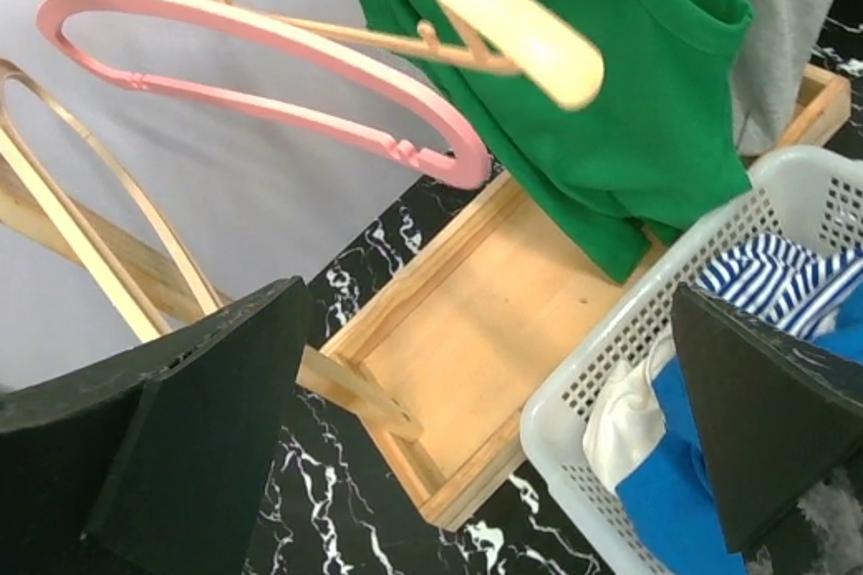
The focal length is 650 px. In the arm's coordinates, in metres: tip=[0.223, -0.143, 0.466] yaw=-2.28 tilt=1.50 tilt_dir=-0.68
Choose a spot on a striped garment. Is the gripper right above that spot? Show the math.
Striped garment: pixel (771, 277)
Going straight down, the gripper lands at: (731, 566)
Error right in the image: about 0.076 m
Error up in the image: about 0.172 m
Image right, in the arm's axes = (cos(yaw), sin(yaw)) = (cos(-2.28), sin(-2.28)) = (-0.651, -0.759)
Image up, in the arm's axes = (-sin(yaw), cos(yaw)) = (0.759, -0.651)
Move = error right * image right + error up * image up = 0.076 * (-0.651, -0.759) + 0.172 * (0.759, -0.651) = (0.081, -0.170) m
Goal = tip + move = (0.223, -0.143) + (0.081, -0.170) = (0.304, -0.313) m
Distance to move = sqrt(0.081^2 + (-0.170)^2) = 0.188 m
Lined up (within 0.02 m)? 0.188 >= 0.02, so no
